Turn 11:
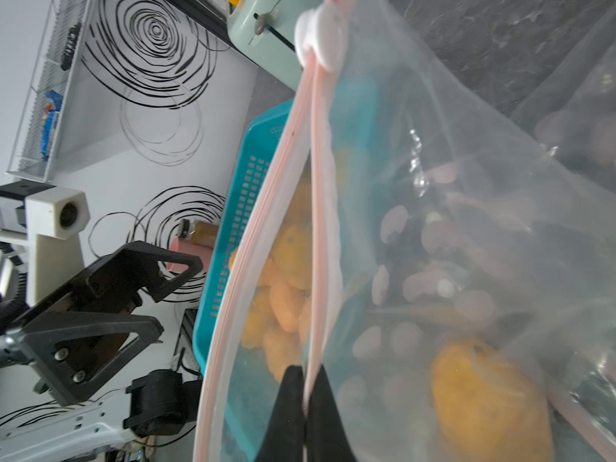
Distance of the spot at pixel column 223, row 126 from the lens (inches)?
roughly 29.2 in

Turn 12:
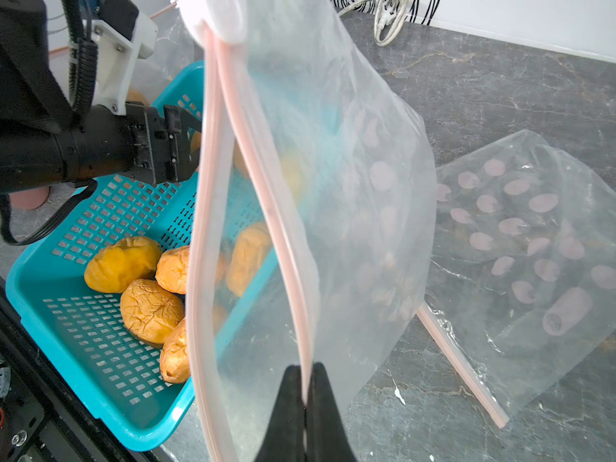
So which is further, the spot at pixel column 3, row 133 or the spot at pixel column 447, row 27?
the spot at pixel column 447, row 27

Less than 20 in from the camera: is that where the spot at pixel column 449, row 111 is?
yes

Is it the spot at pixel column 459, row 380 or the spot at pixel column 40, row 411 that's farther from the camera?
the spot at pixel column 40, row 411

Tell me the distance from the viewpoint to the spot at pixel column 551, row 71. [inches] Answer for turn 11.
roughly 8.5 in

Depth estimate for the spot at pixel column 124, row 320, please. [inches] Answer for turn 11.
roughly 7.3 in

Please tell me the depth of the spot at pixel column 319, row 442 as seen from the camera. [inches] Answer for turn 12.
roughly 2.4 in

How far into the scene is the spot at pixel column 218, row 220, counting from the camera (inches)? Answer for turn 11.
roughly 30.6 in

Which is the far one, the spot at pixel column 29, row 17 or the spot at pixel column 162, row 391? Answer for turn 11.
the spot at pixel column 29, row 17

